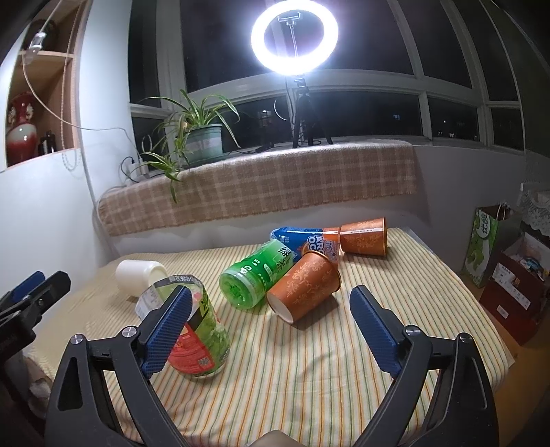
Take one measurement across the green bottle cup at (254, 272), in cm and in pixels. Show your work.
Actual size: about 12.7 cm
Opposite edges: (227, 300), (283, 244)
Size in the image = sqrt((283 - 227)^2 + (300 - 244)^2) = 79 px
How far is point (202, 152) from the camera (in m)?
0.567
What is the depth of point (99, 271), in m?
0.460
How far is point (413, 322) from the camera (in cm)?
20.1
